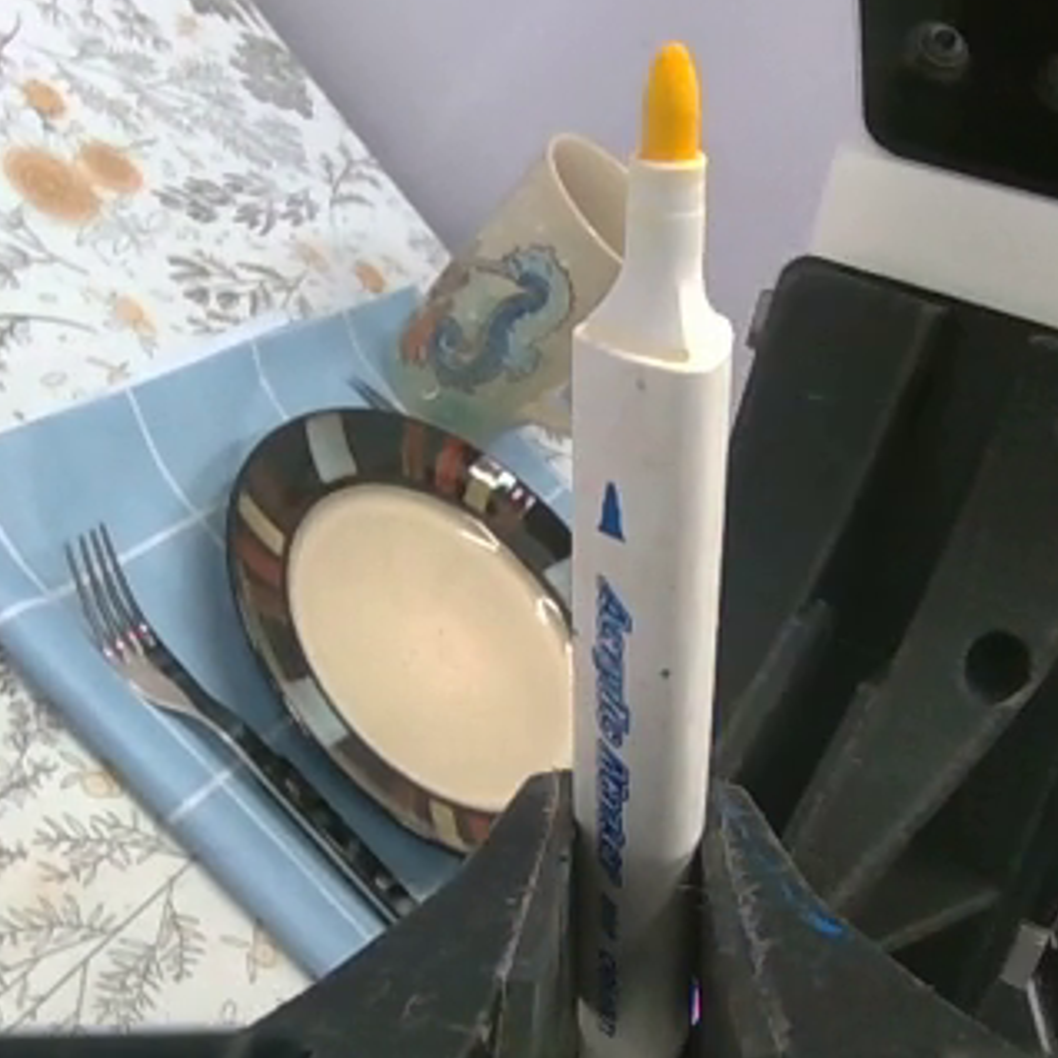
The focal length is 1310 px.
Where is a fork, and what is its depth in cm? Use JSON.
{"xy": [161, 657], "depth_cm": 45.4}
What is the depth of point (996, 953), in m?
0.186
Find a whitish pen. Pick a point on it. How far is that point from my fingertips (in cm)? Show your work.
Where the fingertips would meet: pixel (637, 808), depth ≈ 14.9 cm
Whitish pen: pixel (637, 507), depth ≈ 10.2 cm
Ahead = object depth - fingertip depth = 10.2 - 14.9 = -4.7 cm
Right of the fingertips ≈ 0.0 cm
Down from the fingertips ≈ -2.9 cm
Total distance = √(ahead² + right² + down²) = √((-4.7)² + 0.0² + (-2.9)²) = 5.5 cm
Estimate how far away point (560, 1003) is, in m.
0.103
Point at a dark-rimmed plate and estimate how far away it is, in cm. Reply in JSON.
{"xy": [404, 607], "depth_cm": 55.0}
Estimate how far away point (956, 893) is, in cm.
17.9
